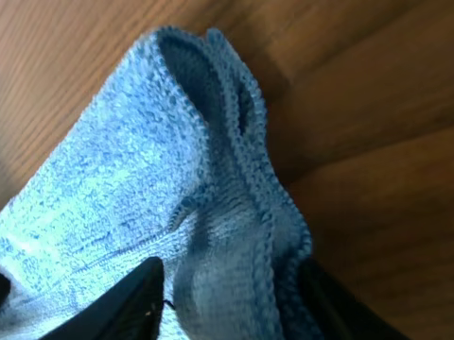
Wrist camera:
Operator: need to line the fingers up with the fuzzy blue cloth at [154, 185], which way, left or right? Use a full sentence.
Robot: To center on the fuzzy blue cloth, the arm must translate left.
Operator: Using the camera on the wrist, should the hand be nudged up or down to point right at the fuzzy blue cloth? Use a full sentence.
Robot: Per the wrist feed, pointing the jaws at the fuzzy blue cloth needs a move up.
